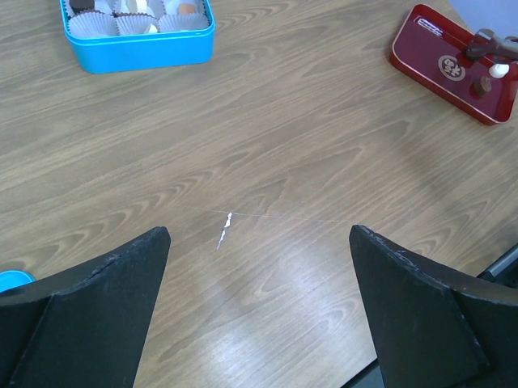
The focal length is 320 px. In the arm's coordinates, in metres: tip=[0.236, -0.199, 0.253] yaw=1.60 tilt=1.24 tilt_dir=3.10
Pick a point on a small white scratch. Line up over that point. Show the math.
Small white scratch: at (227, 224)
Where the gripper would land: (218, 281)
Offset right in the image ≈ 0.008 m
Offset up in the image ≈ 0.071 m
Image right, in the arm's axes = (cos(yaw), sin(yaw)) = (cos(1.60), sin(1.60)) = (-0.029, 1.000)
Image up, in the arm's axes = (-sin(yaw), cos(yaw)) = (-1.000, -0.029)
Move = offset right × image right + offset up × image up = 0.008 × (-0.029, 1.000) + 0.071 × (-1.000, -0.029) = (-0.071, 0.006) m
New position = tip + move = (0.236, -0.199) + (-0.071, 0.006) = (0.165, -0.193) m
Length of the move = √((-0.071)² + 0.006²) = 0.071 m
Lined up to begin with (within 0.02 m)? 0.071 ≥ 0.02, so no
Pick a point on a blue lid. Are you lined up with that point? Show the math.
Blue lid: at (13, 278)
Where the gripper would land: (218, 281)
Offset right in the image ≈ -0.215 m
Offset up in the image ≈ -0.002 m
Image right, in the arm's axes = (cos(yaw), sin(yaw)) = (cos(1.60), sin(1.60)) = (-0.029, 1.000)
Image up, in the arm's axes = (-sin(yaw), cos(yaw)) = (-1.000, -0.029)
Move = offset right × image right + offset up × image up = -0.215 × (-0.029, 1.000) + (-0.002) × (-1.000, -0.029) = (0.008, -0.215) m
New position = tip + move = (0.236, -0.199) + (0.008, -0.215) = (0.244, -0.414) m
Length of the move = √(0.008² + (-0.215)²) = 0.215 m
Lined up (within 0.02 m)? 0.215 ≥ 0.02, so no
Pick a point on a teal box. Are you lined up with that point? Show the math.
Teal box: at (108, 54)
Where the gripper would land: (218, 281)
Offset right in the image ≈ -0.155 m
Offset up in the image ≈ 0.273 m
Image right, in the arm's axes = (cos(yaw), sin(yaw)) = (cos(1.60), sin(1.60)) = (-0.029, 1.000)
Image up, in the arm's axes = (-sin(yaw), cos(yaw)) = (-1.000, -0.029)
Move = offset right × image right + offset up × image up = -0.155 × (-0.029, 1.000) + 0.273 × (-1.000, -0.029) = (-0.269, -0.163) m
New position = tip + move = (0.236, -0.199) + (-0.269, -0.163) = (-0.033, -0.362) m
Length of the move = √((-0.269)² + (-0.163)²) = 0.315 m
Lined up (within 0.02 m)? 0.315 ≥ 0.02, so no
